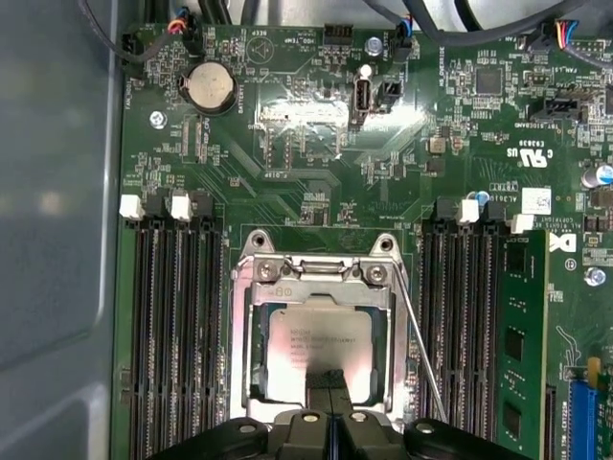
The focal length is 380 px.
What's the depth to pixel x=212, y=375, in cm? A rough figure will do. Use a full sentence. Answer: The distance between the lens and pixel x=212, y=375 is 16 centimetres.
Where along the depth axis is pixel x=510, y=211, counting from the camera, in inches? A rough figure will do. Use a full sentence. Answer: In this image, the depth of pixel x=510, y=211 is roughly 7 inches.
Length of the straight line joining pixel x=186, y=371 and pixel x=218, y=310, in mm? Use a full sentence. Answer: From pixel x=186, y=371 to pixel x=218, y=310 it is 30 millimetres.
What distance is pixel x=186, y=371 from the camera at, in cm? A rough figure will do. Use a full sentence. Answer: The depth of pixel x=186, y=371 is 16 centimetres.
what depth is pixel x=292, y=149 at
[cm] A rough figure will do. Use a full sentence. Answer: Pixel x=292, y=149 sits 17 centimetres from the camera.
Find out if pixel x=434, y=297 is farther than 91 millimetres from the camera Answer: Yes.
